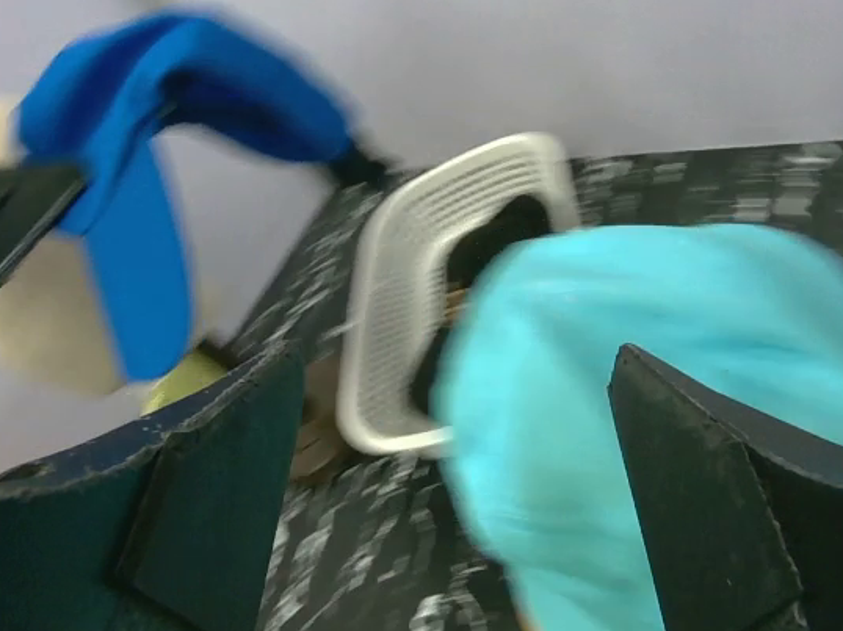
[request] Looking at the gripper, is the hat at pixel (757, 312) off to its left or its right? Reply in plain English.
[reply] Should be right.
